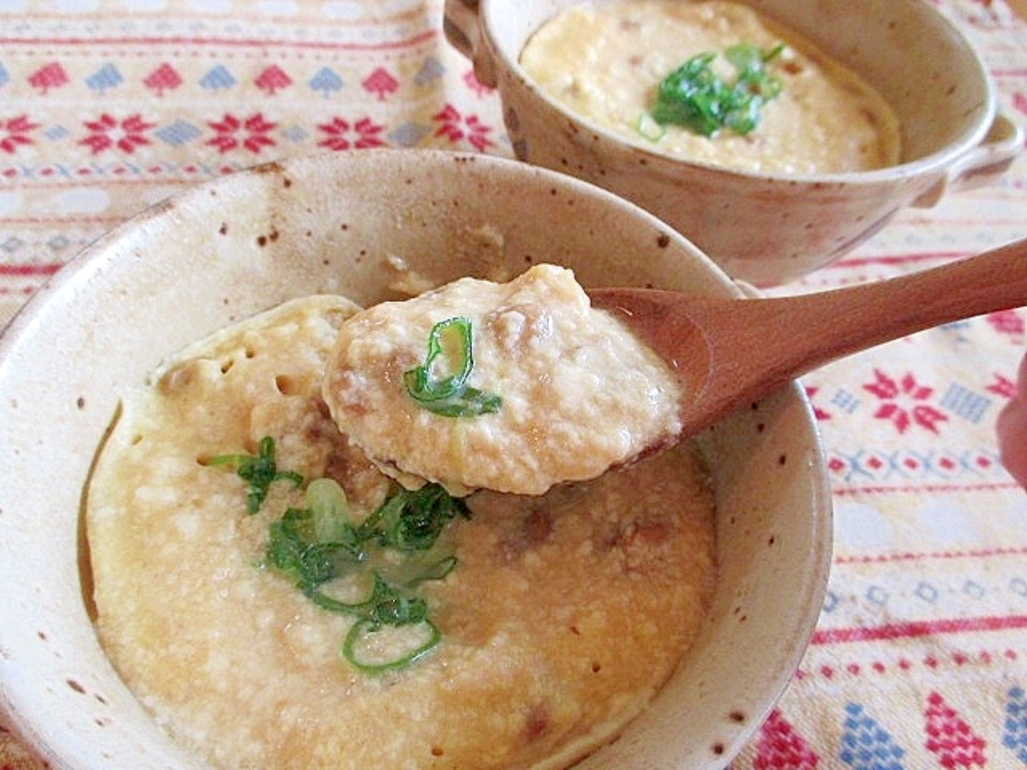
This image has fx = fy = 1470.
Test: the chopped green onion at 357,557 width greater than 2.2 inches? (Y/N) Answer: N.
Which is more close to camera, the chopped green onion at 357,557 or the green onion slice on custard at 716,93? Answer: The chopped green onion.
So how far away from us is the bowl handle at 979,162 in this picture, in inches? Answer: About 12.3 inches.
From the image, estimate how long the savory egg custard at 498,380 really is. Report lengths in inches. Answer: About 2.3 inches.
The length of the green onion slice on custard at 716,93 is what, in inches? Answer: About 1.3 inches.
